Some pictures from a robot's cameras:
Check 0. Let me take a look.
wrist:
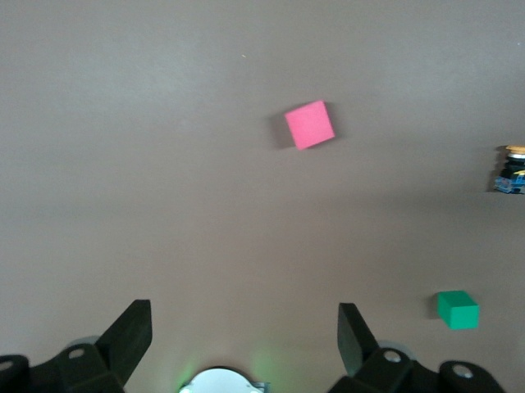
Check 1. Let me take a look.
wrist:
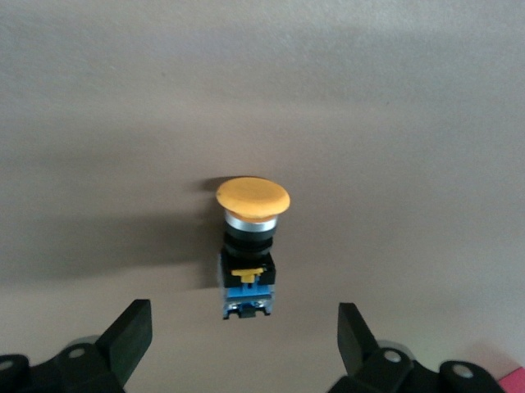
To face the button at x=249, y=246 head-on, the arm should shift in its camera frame up.
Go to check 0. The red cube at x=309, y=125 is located 37.4 centimeters from the end effector's fingertips.
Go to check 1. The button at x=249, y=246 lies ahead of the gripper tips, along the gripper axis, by 0.8 centimeters.
